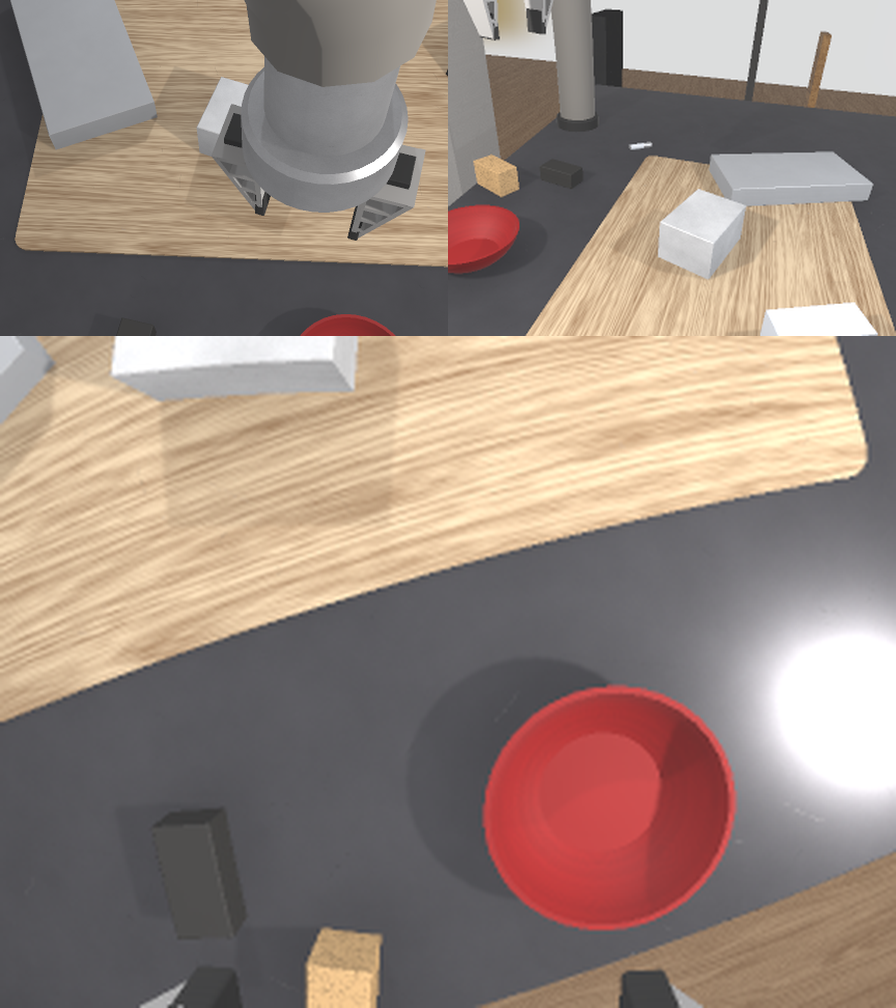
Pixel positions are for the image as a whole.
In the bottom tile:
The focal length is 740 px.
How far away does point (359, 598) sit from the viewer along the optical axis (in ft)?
1.123

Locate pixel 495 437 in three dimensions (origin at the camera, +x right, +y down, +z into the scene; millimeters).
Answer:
(21, -108, 328)

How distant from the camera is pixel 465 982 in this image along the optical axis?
36.5cm

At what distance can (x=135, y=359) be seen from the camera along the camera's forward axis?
10.89 inches

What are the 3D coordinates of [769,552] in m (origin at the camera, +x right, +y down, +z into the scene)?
(0.153, -0.061, 0.331)

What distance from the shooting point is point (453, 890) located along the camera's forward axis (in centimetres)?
35.8

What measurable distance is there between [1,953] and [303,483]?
331 millimetres

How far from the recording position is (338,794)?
13.95 inches

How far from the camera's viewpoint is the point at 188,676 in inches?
13.78

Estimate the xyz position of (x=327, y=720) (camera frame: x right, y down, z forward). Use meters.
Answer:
(-0.057, 0.022, 0.350)

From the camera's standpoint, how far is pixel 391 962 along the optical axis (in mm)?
365

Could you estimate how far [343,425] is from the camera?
330 millimetres

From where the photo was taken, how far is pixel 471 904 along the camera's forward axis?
359 millimetres
